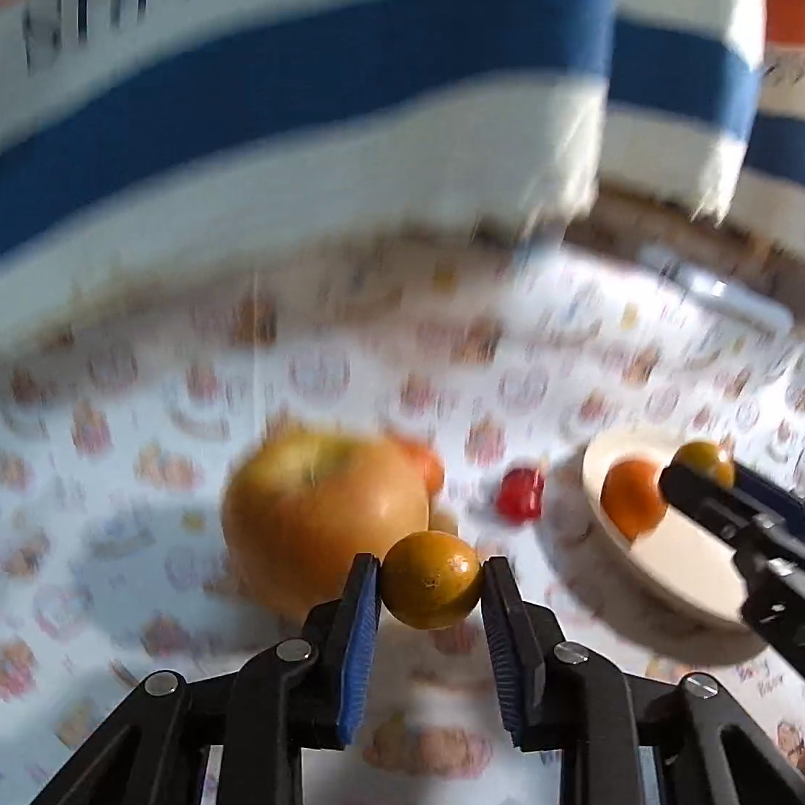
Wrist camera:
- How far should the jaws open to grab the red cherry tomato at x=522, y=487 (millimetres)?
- About 26 mm.
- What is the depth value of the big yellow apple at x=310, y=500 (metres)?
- It's roughly 0.143 m from the lens.
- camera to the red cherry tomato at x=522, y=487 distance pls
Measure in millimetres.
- Its depth is about 253 mm.
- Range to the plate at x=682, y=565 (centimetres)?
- About 23.7 cm from the camera.
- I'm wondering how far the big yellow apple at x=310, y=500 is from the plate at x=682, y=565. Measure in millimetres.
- ~226 mm
